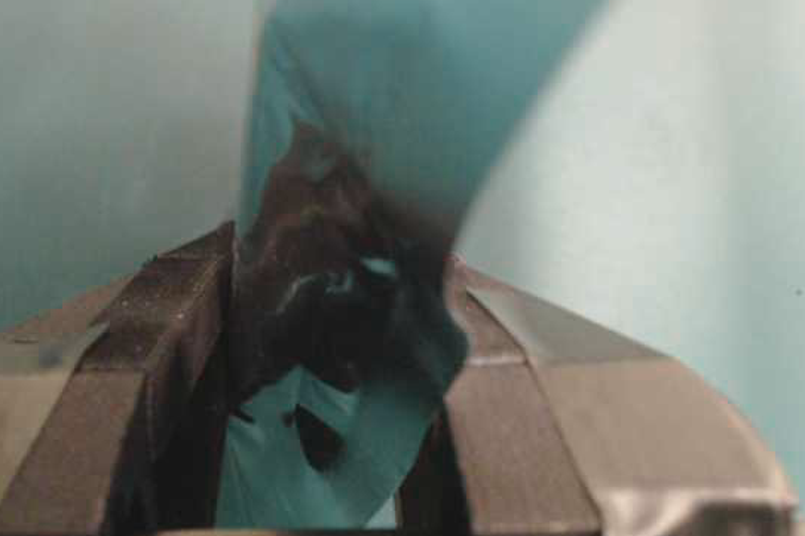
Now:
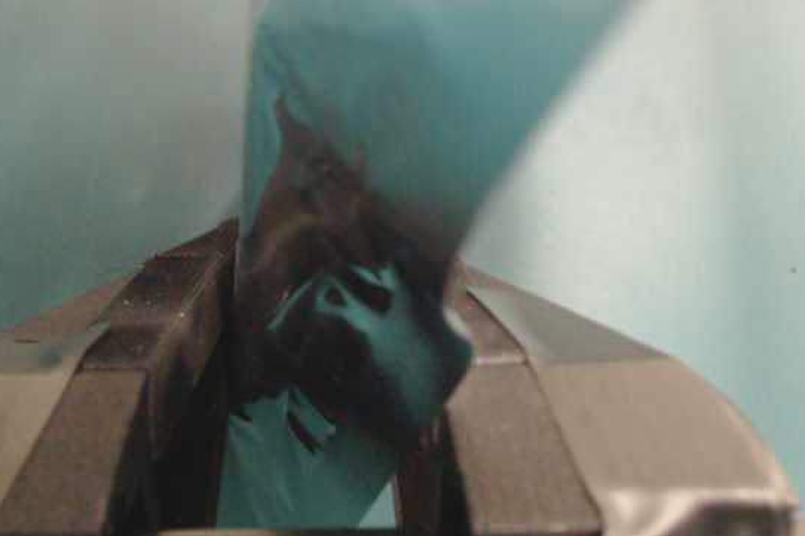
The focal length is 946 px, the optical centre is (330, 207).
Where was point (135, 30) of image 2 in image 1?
[138, 35]
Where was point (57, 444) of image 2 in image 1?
on the gripper
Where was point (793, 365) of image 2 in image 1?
[800, 377]
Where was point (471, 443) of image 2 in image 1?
on the gripper
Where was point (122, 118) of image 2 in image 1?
[123, 122]
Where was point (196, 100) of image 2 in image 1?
[197, 105]
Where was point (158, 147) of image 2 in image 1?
[158, 152]
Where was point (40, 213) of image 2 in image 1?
[39, 216]
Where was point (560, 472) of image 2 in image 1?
on the gripper
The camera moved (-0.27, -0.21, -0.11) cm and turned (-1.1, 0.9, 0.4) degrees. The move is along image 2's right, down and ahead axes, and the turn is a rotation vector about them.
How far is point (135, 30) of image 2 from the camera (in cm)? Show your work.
Match in image 1: (138, 35)
Lens distortion: small
Without the rotation = (138, 35) rotated by (1.1, -0.9, -0.4) degrees = (120, 17)
Disparity in x = 120 - 135 = -15 px
Pixels from centre = 120 - 330 = -210 px
Depth = (focal length * move right - pixels from centre * move ahead) / disparity = (946 * (-0.27) - (-210) * (-0.11)) / (-15) = (-255.42 - 23.1) / (-15) = -278.52 / (-15) = 18.6 cm
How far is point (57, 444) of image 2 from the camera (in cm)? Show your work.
Match in image 1: it moves with the camera, so can't triangulate
Depth by eye ~ 7.6 cm
